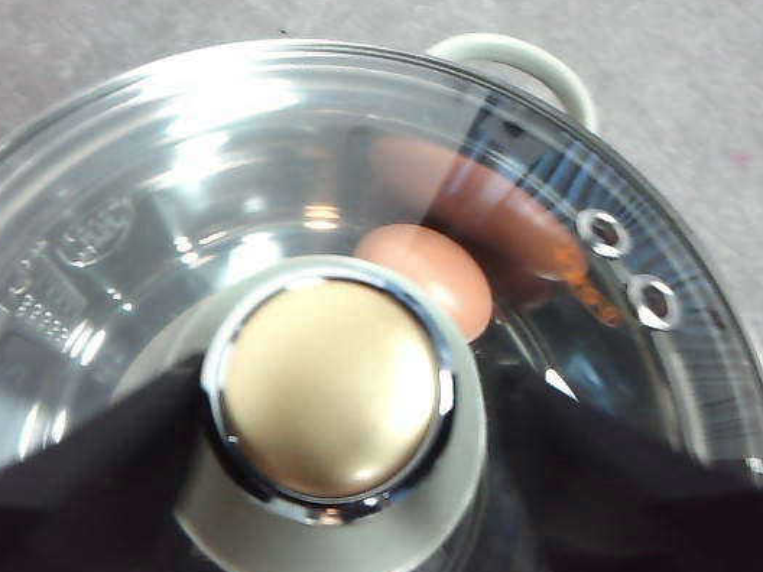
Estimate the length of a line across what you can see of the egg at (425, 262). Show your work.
Actual size ≈ 5.5 cm
Edge pixels: (380, 228), (491, 313)
Size in the image = sqrt((491 - 380)^2 + (313 - 228)^2) = 140 px
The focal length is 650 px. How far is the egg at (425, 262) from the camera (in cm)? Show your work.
Distance from the camera = focal length * actual size / size in the image = 650 * 5.5 / 140 = 25.5 cm
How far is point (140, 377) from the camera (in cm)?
24.0
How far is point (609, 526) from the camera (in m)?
0.087
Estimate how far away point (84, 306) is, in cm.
22.0
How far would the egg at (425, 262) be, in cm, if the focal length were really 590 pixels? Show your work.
Distance from the camera = focal length * actual size / size in the image = 590 * 5.5 / 140 = 23.2 cm
